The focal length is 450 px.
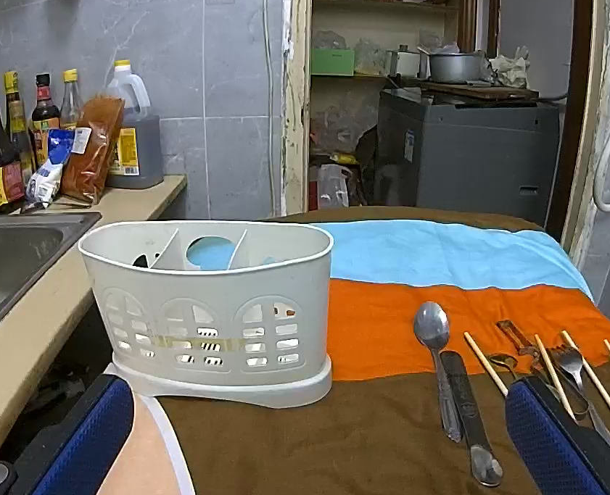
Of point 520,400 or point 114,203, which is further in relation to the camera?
point 114,203

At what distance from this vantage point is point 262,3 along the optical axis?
42.03 inches

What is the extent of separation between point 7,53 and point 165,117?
2.163 ft

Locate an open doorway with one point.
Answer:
(437, 38)

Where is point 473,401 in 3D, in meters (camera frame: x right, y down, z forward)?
(0.153, 0.143, 0.371)

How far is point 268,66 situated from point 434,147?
918 millimetres

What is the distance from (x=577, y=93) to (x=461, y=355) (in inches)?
53.21

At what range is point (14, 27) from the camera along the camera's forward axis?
1.119 metres

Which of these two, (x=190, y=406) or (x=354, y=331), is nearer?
(x=190, y=406)

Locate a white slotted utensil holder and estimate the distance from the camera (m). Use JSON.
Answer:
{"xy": [212, 306], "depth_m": 0.337}

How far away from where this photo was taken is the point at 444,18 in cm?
255.7

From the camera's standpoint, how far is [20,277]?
1.977ft

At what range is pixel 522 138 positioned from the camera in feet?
5.739

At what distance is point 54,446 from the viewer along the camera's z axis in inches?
2.90

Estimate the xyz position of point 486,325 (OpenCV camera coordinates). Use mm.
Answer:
(211, 93, 486)

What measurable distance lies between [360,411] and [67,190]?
3.256ft

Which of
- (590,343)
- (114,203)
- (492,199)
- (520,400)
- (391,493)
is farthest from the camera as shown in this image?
(492,199)

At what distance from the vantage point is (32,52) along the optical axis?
1.155m

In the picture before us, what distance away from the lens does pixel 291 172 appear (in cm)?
125.3
